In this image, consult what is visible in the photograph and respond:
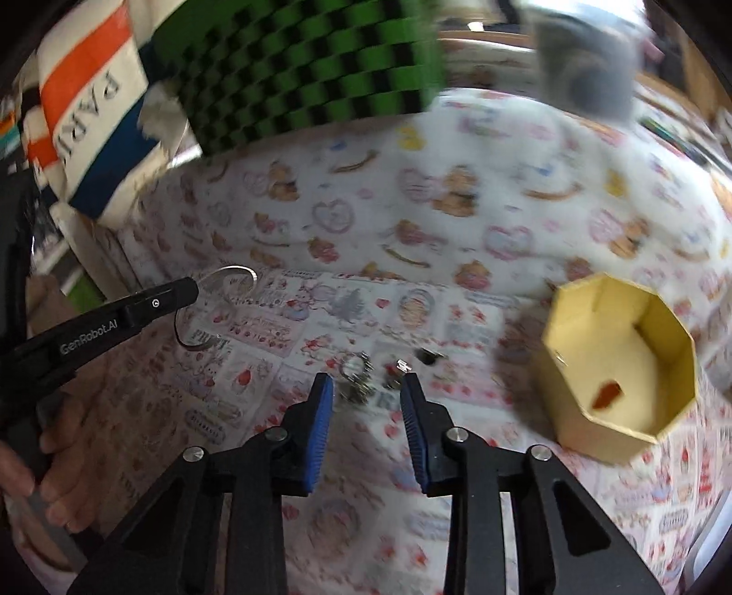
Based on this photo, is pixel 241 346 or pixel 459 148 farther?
pixel 241 346

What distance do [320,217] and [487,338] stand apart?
158 millimetres

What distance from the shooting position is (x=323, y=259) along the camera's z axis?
25.2 cm

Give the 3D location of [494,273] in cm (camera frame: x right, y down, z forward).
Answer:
(9.8, -2.7, 19.8)

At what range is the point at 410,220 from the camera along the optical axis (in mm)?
192

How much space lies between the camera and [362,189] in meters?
0.185

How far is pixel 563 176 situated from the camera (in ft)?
0.402

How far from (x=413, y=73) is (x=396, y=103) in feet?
0.064

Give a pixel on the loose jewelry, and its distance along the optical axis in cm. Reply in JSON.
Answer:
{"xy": [359, 377], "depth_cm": 18.5}

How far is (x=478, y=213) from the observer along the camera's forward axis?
0.546 ft

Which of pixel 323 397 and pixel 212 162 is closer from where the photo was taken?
pixel 323 397

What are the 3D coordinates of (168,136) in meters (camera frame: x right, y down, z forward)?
(-0.196, -0.171, 0.187)

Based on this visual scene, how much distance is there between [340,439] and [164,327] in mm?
249

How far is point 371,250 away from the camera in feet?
0.743

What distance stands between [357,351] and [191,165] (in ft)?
0.780

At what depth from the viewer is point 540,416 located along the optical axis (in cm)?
13.8

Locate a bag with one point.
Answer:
[92,119]

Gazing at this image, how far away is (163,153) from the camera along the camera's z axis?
22.5 centimetres

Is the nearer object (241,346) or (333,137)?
(333,137)
